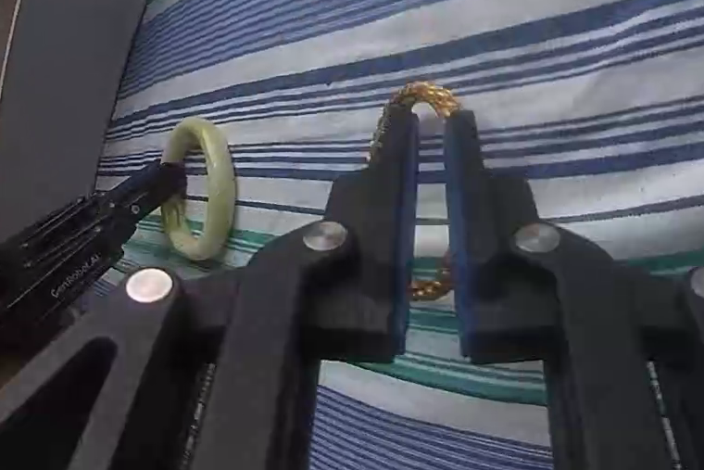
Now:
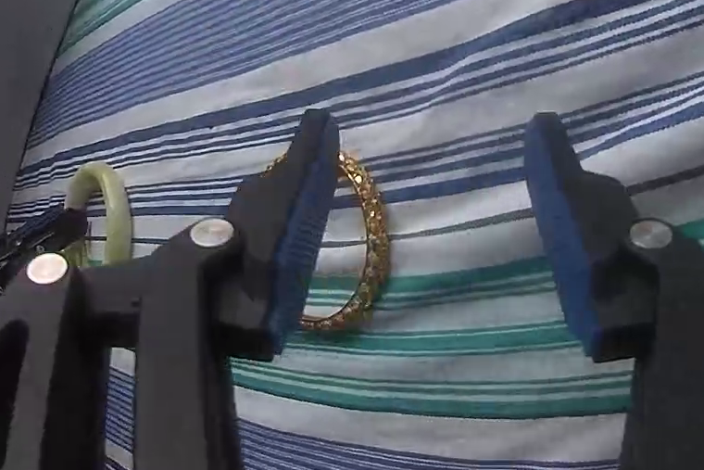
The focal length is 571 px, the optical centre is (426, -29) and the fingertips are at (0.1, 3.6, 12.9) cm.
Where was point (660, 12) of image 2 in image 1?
out of view
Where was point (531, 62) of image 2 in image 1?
out of view
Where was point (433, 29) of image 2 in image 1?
out of view
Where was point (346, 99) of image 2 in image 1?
[495, 56]
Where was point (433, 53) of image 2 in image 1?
[602, 6]
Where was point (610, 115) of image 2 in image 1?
out of view
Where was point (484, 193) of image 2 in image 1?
[662, 171]
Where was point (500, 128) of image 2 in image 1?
[681, 97]
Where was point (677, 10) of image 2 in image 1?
out of view
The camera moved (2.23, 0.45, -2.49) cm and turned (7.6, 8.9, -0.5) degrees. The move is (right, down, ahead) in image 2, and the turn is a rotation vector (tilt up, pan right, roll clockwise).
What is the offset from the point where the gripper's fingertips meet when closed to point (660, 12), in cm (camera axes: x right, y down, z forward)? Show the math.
Same point in image 1: out of view, so can't triangulate
Depth by eye ≈ 14.4 cm
Right of the camera ≈ 6.3 cm
Down from the camera ≈ 1.1 cm
Offset = (right, down, depth) - fingertips = (6.3, 1.1, 14.4) - (0.1, 3.6, 12.9) = (6.2, -2.5, 1.5) cm
Between the fingers? no
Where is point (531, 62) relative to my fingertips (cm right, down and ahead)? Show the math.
Same point in image 1: out of view, so can't triangulate
Depth by eye ≈ 16.1 cm
Right of the camera = (x - centre x) × depth / focal length = (531 - 426) × 16.1 / 571 = 3.0 cm
Down from the camera = (y - centre y) × depth / focal length = (62 - (-29)) × 16.1 / 571 = 2.6 cm
Offset = (right, down, depth) - fingertips = (3.0, 2.6, 16.1) - (0.1, 3.6, 12.9) = (2.9, -1.0, 3.2) cm
Between the fingers? no
